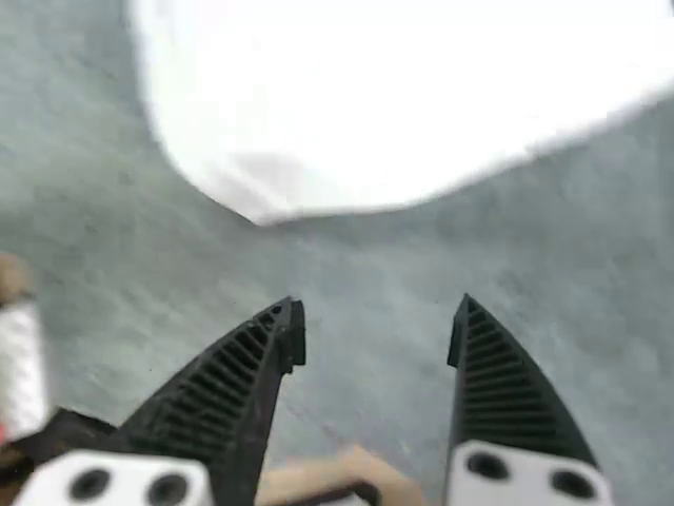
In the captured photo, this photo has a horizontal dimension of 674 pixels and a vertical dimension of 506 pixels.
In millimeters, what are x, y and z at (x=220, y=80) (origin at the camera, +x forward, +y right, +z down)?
(182, -42, -63)

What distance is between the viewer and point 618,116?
176 millimetres

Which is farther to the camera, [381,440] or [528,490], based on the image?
[381,440]

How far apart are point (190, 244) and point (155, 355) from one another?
5.9cm

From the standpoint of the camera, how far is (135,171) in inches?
7.72

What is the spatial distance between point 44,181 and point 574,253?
21.9 centimetres

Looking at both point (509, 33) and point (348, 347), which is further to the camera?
point (348, 347)

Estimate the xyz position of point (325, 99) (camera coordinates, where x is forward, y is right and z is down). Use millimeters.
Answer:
(181, -2, -56)

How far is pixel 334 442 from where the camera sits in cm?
23.3

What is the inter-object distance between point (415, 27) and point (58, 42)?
0.13 m

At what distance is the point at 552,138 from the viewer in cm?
18.0

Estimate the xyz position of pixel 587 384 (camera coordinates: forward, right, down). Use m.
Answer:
(0.212, 0.113, 0.061)

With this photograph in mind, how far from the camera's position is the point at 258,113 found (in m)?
0.18

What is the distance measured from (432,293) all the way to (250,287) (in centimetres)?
7.9

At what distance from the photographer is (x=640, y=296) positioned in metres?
0.20

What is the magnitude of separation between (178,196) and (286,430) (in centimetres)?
12.2

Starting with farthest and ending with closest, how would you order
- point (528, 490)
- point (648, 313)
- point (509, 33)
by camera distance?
point (648, 313), point (509, 33), point (528, 490)

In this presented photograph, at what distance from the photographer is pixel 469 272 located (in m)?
0.20

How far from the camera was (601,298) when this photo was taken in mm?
199

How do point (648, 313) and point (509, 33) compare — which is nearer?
point (509, 33)

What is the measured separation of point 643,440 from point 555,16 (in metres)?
0.19

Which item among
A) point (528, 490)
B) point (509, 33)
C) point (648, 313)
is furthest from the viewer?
point (648, 313)

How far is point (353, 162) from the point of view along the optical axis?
188mm
